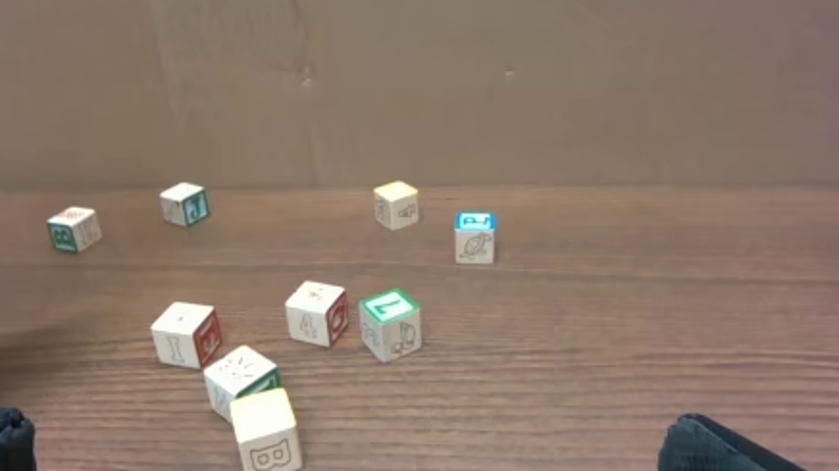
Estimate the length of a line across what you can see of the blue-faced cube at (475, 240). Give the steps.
Real size ≈ 3.9 cm
Endpoints: (475, 212), (475, 262)
Size in the image = 262 − 212 = 50 px
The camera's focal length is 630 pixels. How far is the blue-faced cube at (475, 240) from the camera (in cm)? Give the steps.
Depth = focal length × real size ÷ size in the image = 630 × 3.9 ÷ 50 = 49.1 cm
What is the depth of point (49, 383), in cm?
39.7
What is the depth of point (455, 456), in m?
0.32
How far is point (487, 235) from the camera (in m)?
0.48
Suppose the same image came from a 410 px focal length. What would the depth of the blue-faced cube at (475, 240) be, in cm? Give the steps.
Depth = focal length × real size ÷ size in the image = 410 × 3.9 ÷ 50 = 32.0 cm
